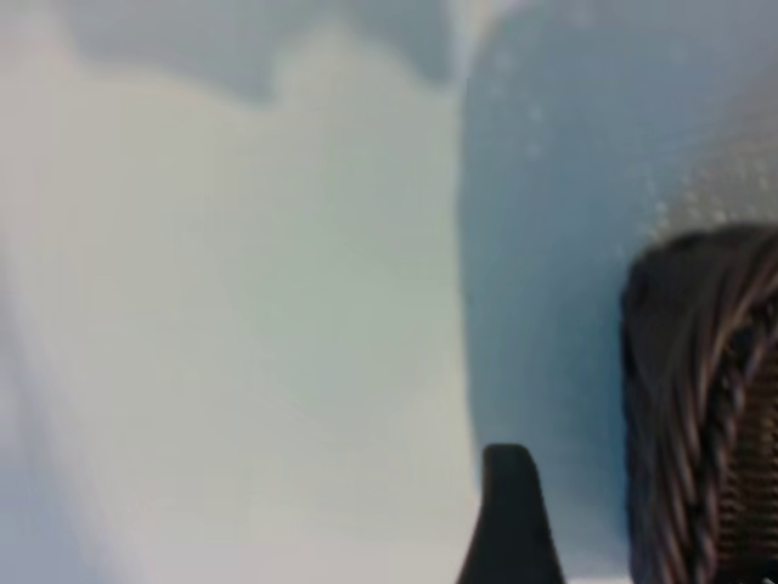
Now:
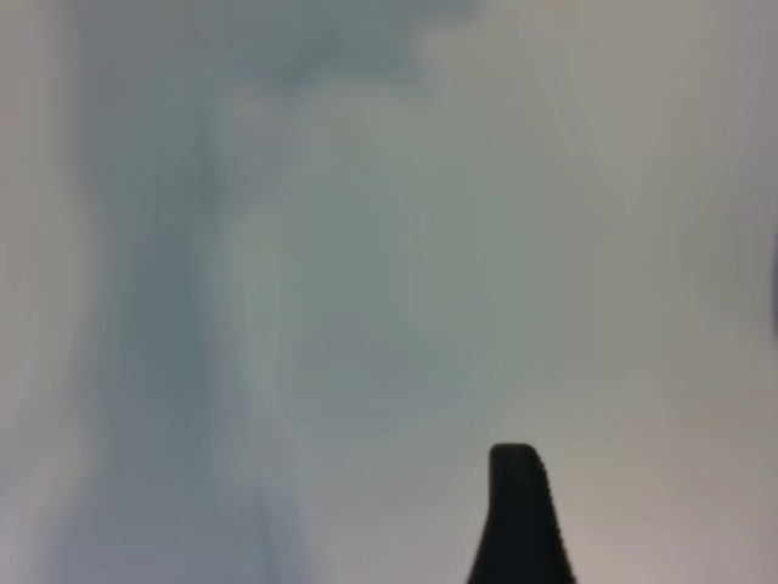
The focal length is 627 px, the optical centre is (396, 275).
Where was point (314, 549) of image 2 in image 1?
out of view
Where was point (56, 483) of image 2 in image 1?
out of view
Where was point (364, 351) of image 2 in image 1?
out of view
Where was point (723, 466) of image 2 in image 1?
out of view
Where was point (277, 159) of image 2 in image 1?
out of view
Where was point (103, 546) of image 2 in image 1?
out of view
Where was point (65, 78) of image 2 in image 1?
out of view
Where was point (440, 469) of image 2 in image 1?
out of view
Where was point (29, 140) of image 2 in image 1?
out of view
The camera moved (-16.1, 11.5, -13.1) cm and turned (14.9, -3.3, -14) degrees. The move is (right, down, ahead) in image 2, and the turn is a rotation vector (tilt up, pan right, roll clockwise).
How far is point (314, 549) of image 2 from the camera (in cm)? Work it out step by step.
Match in image 1: out of view, so can't triangulate
Estimated depth ≈ 34.9 cm
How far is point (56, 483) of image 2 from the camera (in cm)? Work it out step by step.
Match in image 1: out of view, so can't triangulate
Estimated depth ≈ 34.1 cm
